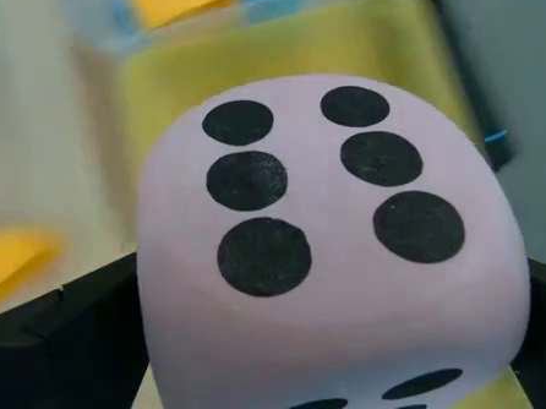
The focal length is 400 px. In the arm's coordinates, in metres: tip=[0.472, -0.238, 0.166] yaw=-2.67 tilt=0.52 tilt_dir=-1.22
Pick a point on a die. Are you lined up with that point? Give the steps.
Die: pixel (333, 268)
Where the gripper would land: (326, 258)
Gap right in the image: about -0.005 m
Gap up in the image: about -0.002 m
Image right, in the arm's axes = (cos(yaw), sin(yaw)) = (cos(-2.67), sin(-2.67)) = (-0.891, -0.454)
Image up, in the arm's axes = (-sin(yaw), cos(yaw)) = (0.454, -0.891)
Move = gap right * image right + gap up * image up = -0.005 * (-0.891, -0.454) + (-0.002) * (0.454, -0.891) = (0.004, 0.004) m
Goal = tip + move = (0.472, -0.238) + (0.004, 0.004) = (0.476, -0.234) m
Distance to move = sqrt(0.004^2 + 0.004^2) = 0.006 m
Lined up (within 0.02 m)? 0.006 < 0.02, so yes
